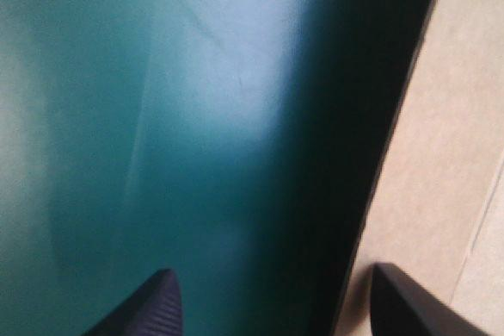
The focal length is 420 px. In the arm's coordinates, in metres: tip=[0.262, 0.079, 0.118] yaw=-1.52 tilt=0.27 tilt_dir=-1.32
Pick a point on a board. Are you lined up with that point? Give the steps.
Board: pixel (482, 172)
Spot straight below the gripper: (243, 234)
Offset right in the picture ~ 0.075 m
Offset up in the picture ~ 0.025 m
Picture right, in the arm's axes = (cos(yaw), sin(yaw)) = (cos(-1.52), sin(-1.52)) = (0.051, -0.999)
Picture up, in the arm's axes = (-sin(yaw), cos(yaw)) = (0.999, 0.051)
Move = offset right * picture right + offset up * picture up = 0.075 * (0.051, -0.999) + 0.025 * (0.999, 0.051) = (0.029, -0.074) m
Target = tip + move = (0.262, 0.079) + (0.029, -0.074) = (0.291, 0.005) m
Length of the move = sqrt(0.029**2 + (-0.074)**2) = 0.079 m
Lined up (within 0.02 m)? 0.079 >= 0.02, so no
